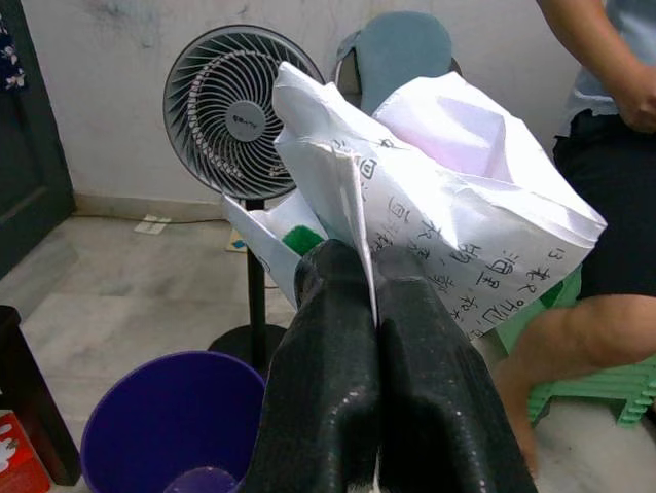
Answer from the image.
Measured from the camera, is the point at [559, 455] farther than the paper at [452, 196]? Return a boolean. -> true
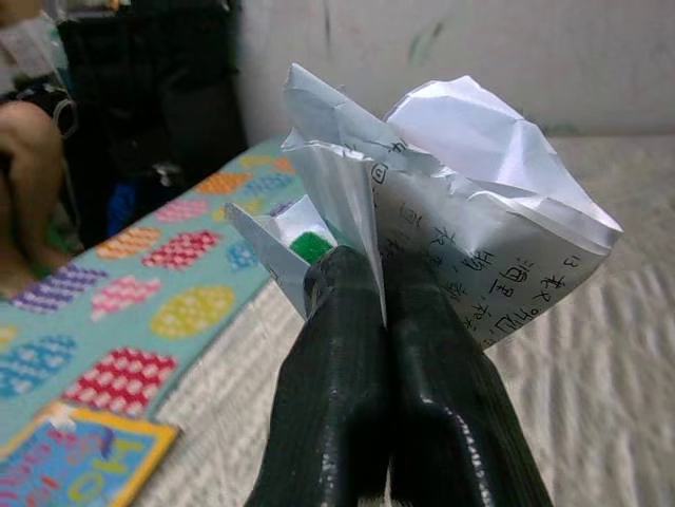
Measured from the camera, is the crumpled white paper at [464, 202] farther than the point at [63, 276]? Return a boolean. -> false
